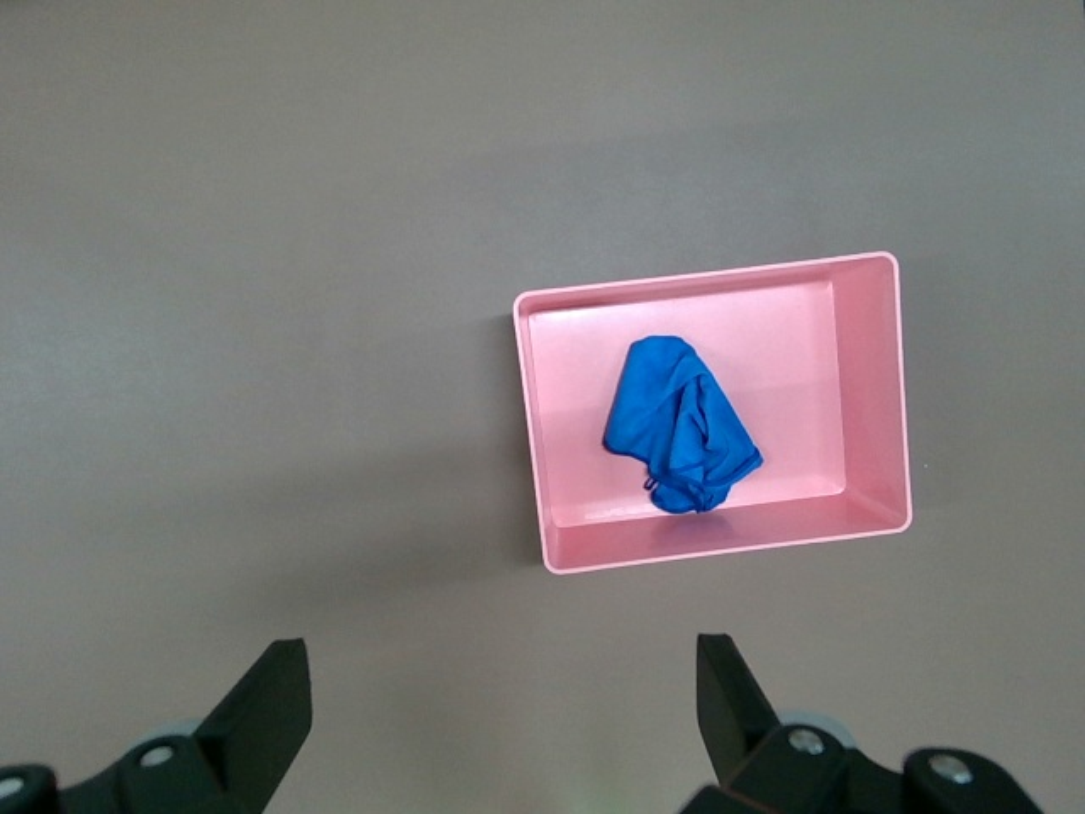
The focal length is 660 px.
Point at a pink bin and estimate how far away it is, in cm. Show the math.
Position in the image: (873, 390)
Edge pixels: (530, 435), (904, 392)
Size in the image = √((904 − 530)² + (435 − 392)²) = 376 px
Physical size ≈ 33.5 cm
Depth = focal length × physical size ÷ size in the image = 660 × 33.5 ÷ 376 = 58.8 cm
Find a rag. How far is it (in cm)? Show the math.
Position in the image: (678, 424)
Edge pixels: (624, 368), (728, 491)
Size in the image = √((728 − 624)² + (491 − 368)²) = 161 px
Physical size ≈ 15.3 cm
Depth = focal length × physical size ÷ size in the image = 660 × 15.3 ÷ 161 = 62.7 cm
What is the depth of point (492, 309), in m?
0.631
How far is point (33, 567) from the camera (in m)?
0.655
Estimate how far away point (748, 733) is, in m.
0.114
